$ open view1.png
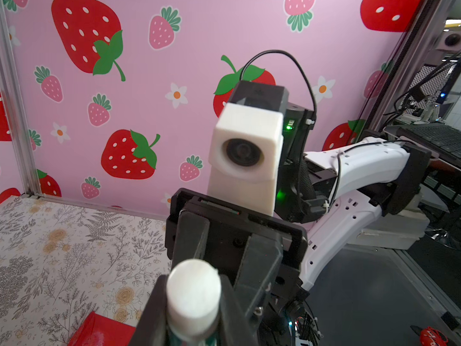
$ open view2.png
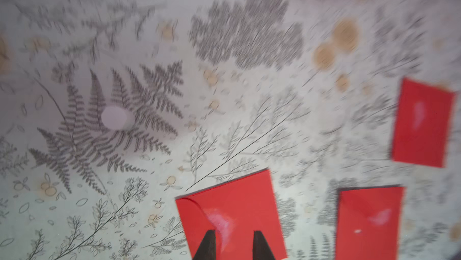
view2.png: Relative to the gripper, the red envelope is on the right.
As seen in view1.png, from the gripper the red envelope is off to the left.
